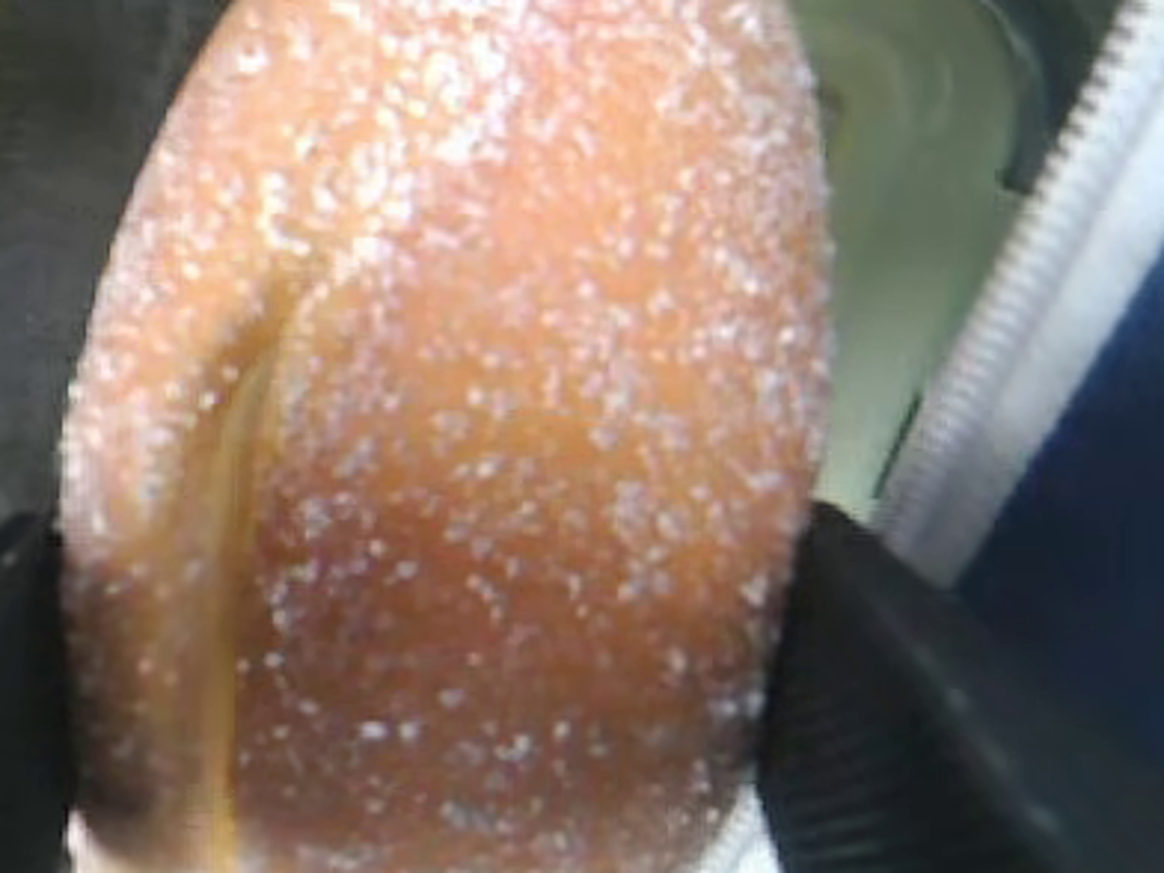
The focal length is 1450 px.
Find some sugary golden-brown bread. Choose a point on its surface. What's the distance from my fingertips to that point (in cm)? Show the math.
Where the fingertips would meet: pixel (417, 608), depth ~ 12.1 cm
Sugary golden-brown bread: pixel (458, 417), depth ~ 9.5 cm
Forward = object depth - fingertip depth = 9.5 - 12.1 = -2.6 cm
Right of the fingertips ~ 0.3 cm
Down from the fingertips ~ -1.8 cm
Distance = sqrt(forward**2 + right**2 + down**2) = sqrt((-2.6)**2 + 0.3**2 + (-1.8)**2) = 3.2 cm
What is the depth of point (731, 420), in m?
0.099
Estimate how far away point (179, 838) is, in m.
0.101
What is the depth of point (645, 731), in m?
0.101
